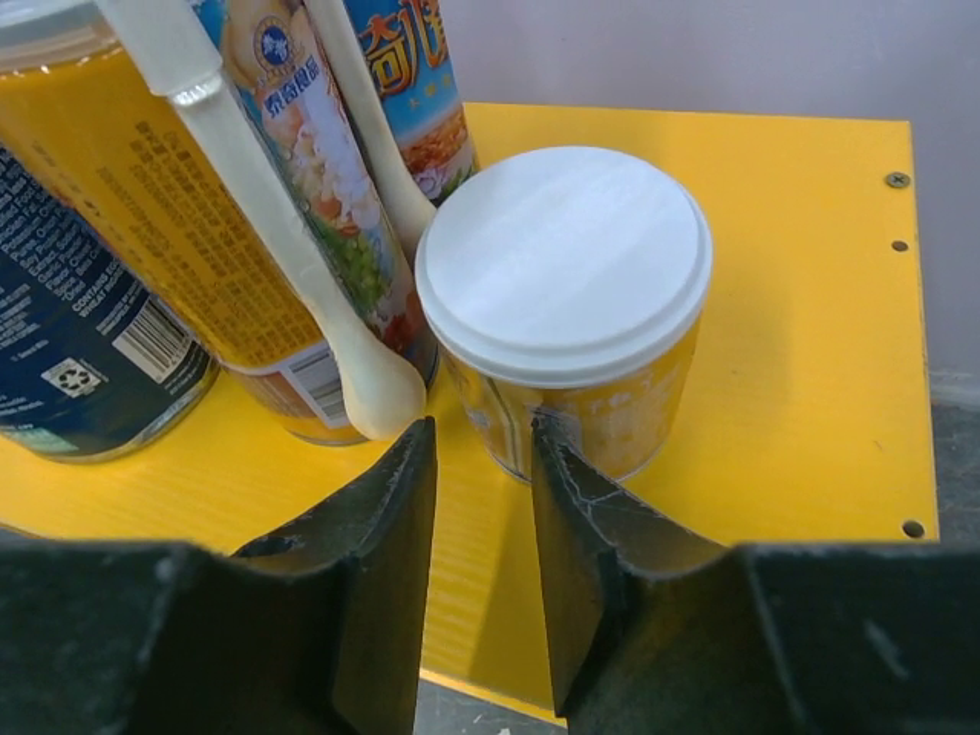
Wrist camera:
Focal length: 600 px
<question>From this photo, how wide is the pale lid at pixel 562,267?</question>
<answer>roughly 2.5 inches</answer>
<question>So how far away from us is the pale lid at pixel 562,267 in this picture?</question>
<answer>roughly 5.0 inches</answer>
